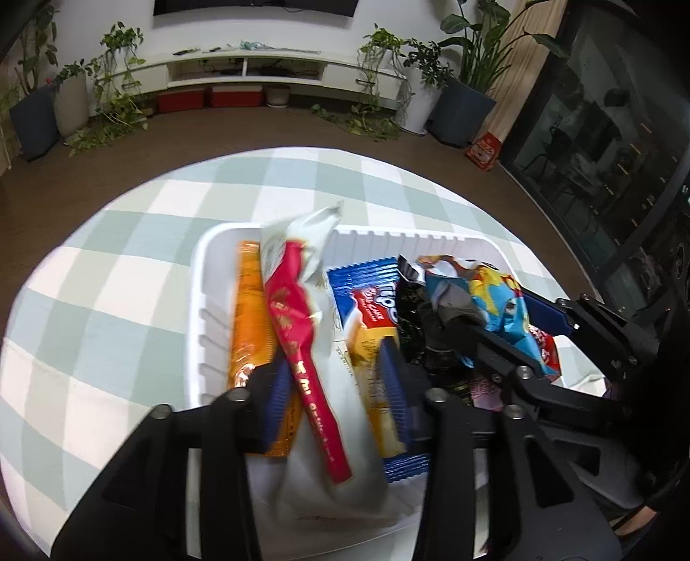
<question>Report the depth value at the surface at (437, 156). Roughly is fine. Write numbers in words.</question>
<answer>one thousand six hundred sixty-seven millimetres</answer>
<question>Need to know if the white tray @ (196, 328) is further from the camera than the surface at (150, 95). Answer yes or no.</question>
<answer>no</answer>
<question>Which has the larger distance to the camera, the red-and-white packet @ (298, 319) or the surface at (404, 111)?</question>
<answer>the surface at (404, 111)</answer>
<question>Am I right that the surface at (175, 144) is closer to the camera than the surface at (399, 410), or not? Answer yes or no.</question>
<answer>no</answer>
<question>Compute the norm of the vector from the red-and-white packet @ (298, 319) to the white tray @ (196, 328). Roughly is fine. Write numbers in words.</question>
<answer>sixty-two millimetres</answer>
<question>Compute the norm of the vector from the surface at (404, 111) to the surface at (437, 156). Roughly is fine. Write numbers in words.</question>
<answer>four hundred twenty-nine millimetres</answer>
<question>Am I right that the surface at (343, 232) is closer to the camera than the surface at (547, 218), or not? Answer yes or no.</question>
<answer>yes</answer>
